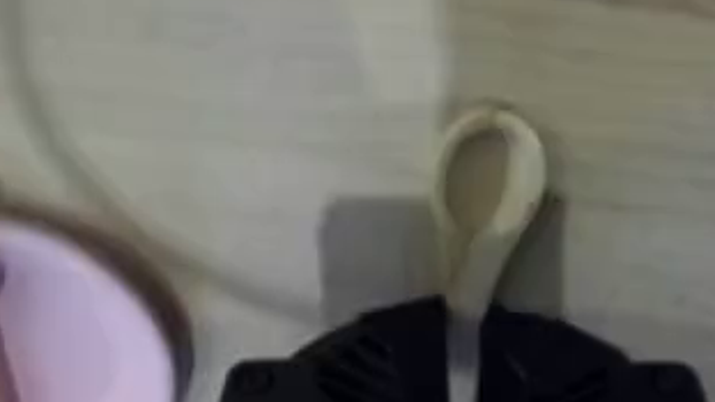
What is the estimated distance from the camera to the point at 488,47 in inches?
7.00

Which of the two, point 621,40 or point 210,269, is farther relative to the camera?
point 210,269

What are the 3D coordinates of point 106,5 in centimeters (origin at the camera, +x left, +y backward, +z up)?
(5.1, -18.4, 4.0)

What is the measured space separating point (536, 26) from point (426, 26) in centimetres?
2.3

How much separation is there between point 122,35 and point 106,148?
1.03 inches

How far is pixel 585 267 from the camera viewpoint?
196 millimetres

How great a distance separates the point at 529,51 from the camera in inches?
6.98

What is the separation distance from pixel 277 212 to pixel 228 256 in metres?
0.017

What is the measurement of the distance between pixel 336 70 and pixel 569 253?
6.9 cm

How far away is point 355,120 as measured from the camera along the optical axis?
0.616 feet

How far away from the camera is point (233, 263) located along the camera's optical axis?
0.675 ft

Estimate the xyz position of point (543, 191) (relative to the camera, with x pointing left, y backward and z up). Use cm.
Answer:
(-4.3, -18.9, 0.2)

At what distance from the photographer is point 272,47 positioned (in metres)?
0.183

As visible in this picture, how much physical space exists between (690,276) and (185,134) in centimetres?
12.2

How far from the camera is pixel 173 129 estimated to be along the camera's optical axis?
19.3cm

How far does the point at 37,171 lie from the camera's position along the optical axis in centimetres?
20.1

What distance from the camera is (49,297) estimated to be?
20.8 centimetres

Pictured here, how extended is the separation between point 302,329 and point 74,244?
0.056 meters

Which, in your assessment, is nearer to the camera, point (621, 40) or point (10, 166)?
point (621, 40)

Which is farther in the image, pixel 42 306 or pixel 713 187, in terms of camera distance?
pixel 42 306

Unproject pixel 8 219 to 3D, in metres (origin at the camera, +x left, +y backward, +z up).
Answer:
(0.079, -0.202, -0.005)
